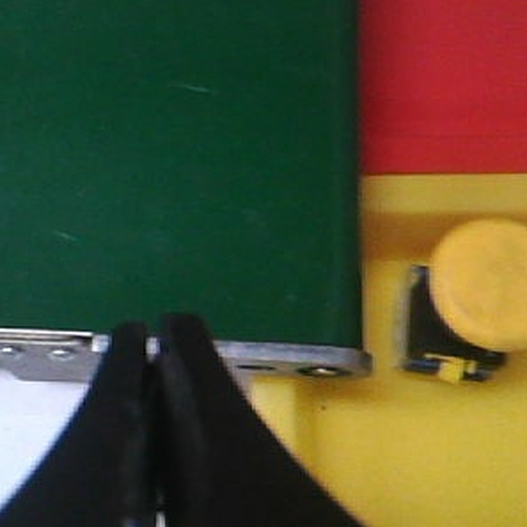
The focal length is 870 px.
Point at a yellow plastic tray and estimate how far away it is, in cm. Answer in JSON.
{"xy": [520, 487], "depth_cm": 29.0}
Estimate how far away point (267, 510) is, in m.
0.071
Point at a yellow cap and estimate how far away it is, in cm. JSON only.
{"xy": [497, 277], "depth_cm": 24.1}
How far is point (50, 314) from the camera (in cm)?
25.3
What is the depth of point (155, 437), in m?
0.090
